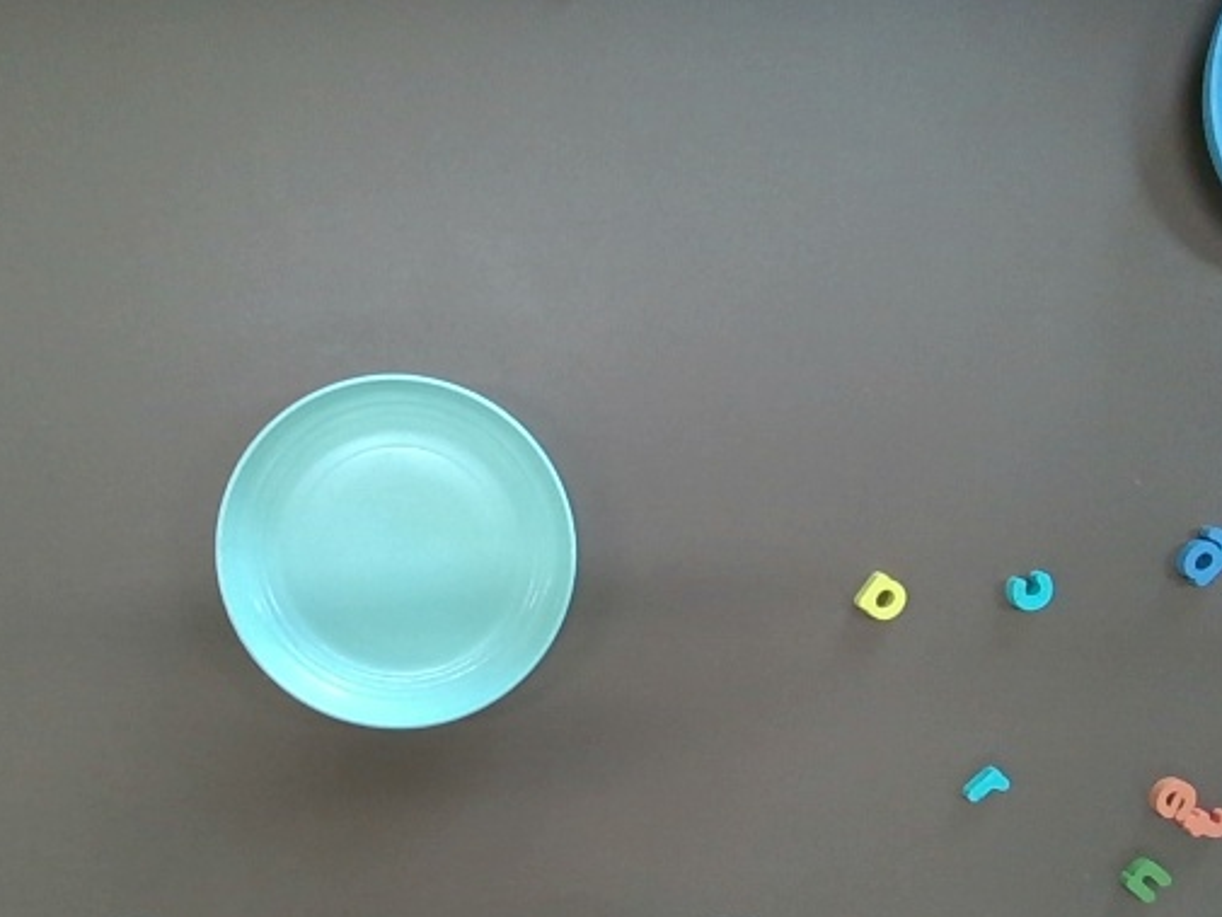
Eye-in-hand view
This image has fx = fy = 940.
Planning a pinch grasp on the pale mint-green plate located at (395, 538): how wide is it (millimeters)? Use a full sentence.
The real-world width of the pale mint-green plate located at (395, 538) is close to 196 mm.
